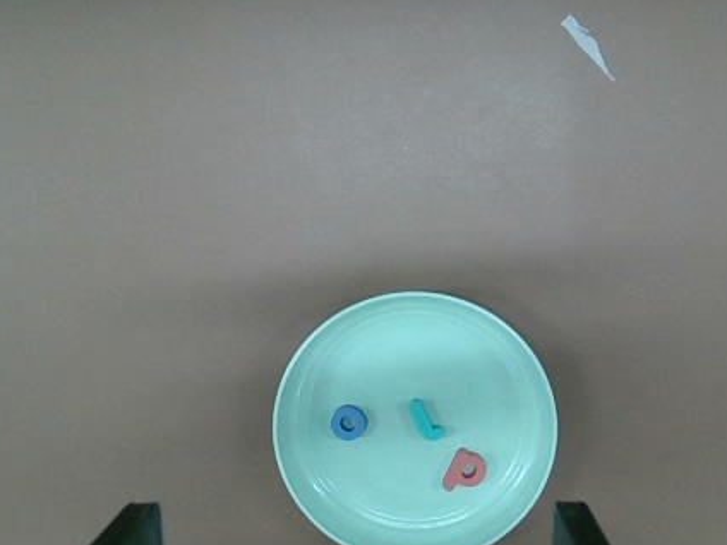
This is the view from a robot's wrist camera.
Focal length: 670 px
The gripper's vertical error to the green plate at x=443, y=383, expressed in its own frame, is 4.9 centimetres down.
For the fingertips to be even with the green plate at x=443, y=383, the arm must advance 31.1 centimetres.
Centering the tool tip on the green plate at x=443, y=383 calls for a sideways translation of 4.0 centimetres right.
